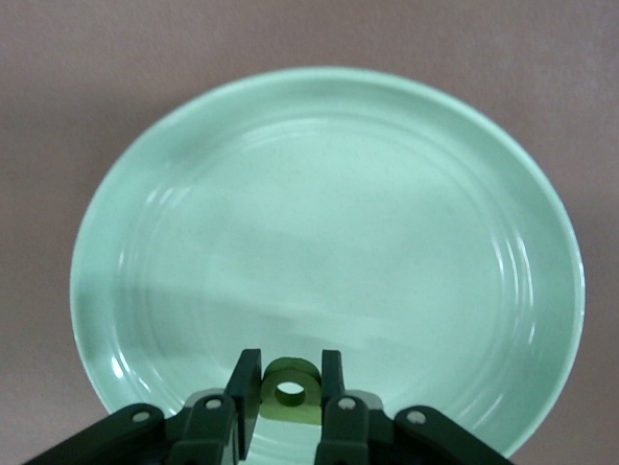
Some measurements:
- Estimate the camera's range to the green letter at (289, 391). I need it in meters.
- 0.164 m.
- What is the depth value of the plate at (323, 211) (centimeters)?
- 16.5 cm.
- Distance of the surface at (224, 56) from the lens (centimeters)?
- 15.2 cm.
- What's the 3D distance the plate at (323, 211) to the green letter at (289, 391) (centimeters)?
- 7.4 cm.
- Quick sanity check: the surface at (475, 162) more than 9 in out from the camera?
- No.
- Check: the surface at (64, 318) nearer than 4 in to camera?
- No.
